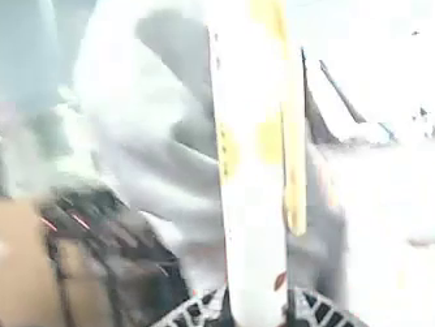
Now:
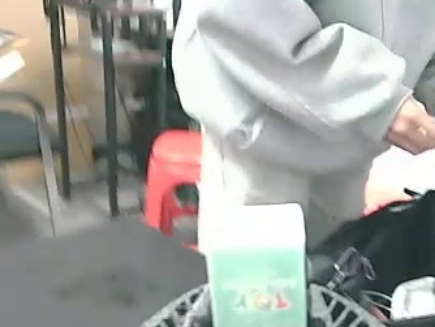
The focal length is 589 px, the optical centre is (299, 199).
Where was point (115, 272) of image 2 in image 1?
out of view
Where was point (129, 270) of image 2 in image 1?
out of view
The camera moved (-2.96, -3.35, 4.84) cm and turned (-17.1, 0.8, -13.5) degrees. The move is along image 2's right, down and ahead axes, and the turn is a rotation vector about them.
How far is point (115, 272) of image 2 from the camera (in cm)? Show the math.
In image 1: out of view, so can't triangulate
Depth ≈ 62.4 cm
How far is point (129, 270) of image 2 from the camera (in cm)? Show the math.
In image 1: out of view, so can't triangulate
Depth ≈ 62.9 cm
